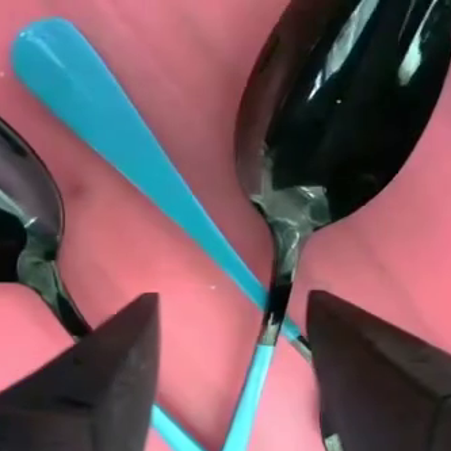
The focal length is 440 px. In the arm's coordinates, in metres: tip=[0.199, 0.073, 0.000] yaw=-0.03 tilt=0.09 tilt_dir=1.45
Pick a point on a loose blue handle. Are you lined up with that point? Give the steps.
Loose blue handle: at (123, 136)
Spot straight below the gripper: (239, 295)
Gap right in the picture ≈ -0.030 m
Gap up in the picture ≈ 0.042 m
Picture right, in the arm's axes = (cos(yaw), sin(yaw)) = (cos(-0.03), sin(-0.03)) = (1.000, -0.030)
Picture up, in the arm's axes = (-sin(yaw), cos(yaw)) = (0.030, 1.000)
Move = gap right × picture right + gap up × picture up = -0.030 × (1.000, -0.030) + 0.042 × (0.030, 1.000) = (-0.029, 0.043) m
Target = tip + move = (0.199, 0.073) + (-0.029, 0.043) = (0.170, 0.116) m
Length of the move = √((-0.029)² + 0.043²) = 0.052 m
Lined up (within 0.02 m)? 0.052 ≥ 0.02, so no
